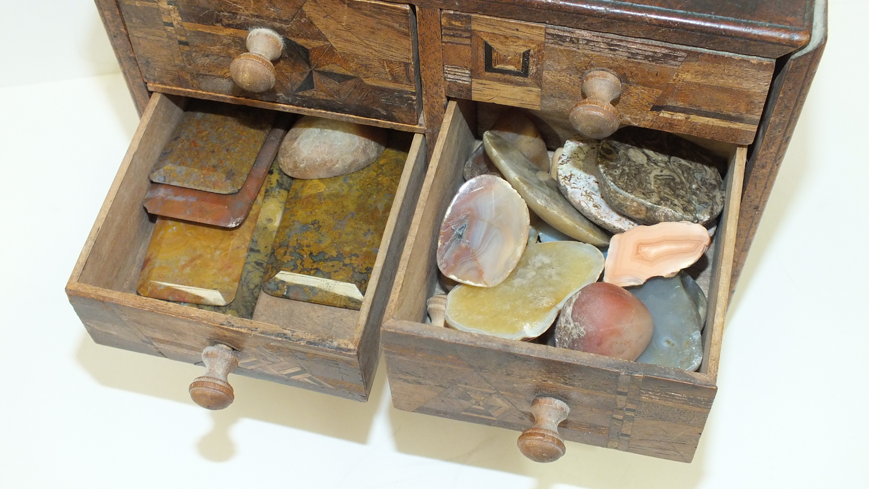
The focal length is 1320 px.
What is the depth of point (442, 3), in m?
0.48
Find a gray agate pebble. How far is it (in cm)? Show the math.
Position in the image: (659, 177)
Endpoints: (598, 158), (723, 198)
Apparent size = √((723 - 598)² + (198 - 158)²) = 131 px
Actual size ≈ 5.2 cm
Distance from the camera = focal length · actual size / apparent size = 1320 · 5.2 / 131 = 52.4 cm
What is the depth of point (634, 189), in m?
0.52
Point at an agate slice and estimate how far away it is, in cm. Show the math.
Position in the image: (526, 291)
Endpoints: (453, 326), (600, 253)
Apparent size = √((600 - 453)² + (326 - 253)²) = 164 px
Actual size ≈ 6.4 cm
Distance from the camera = focal length · actual size / apparent size = 1320 · 6.4 / 164 = 51.5 cm
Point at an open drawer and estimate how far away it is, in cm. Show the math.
Position in the image: (541, 367)
Endpoints: (395, 284), (708, 406)
Apparent size = √((708 - 395)² + (406 - 284)²) = 336 px
Actual size ≈ 12.2 cm
Distance from the camera = focal length · actual size / apparent size = 1320 · 12.2 / 336 = 47.9 cm
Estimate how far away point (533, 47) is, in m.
0.49
